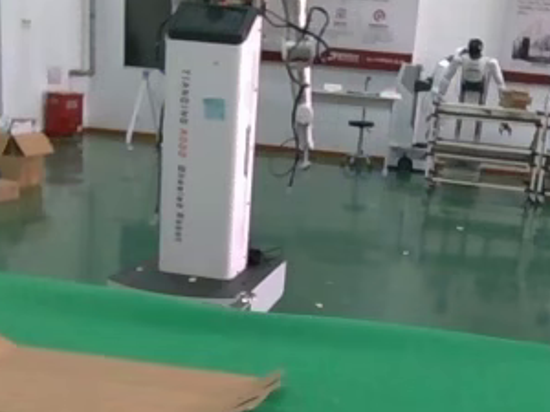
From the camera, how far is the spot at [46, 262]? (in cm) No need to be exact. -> 380 centimeters
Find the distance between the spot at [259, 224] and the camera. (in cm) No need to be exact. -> 469 centimeters
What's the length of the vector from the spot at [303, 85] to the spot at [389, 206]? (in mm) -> 2793 millimeters
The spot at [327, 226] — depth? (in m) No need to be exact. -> 4.74 meters
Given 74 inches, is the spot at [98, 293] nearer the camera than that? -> yes
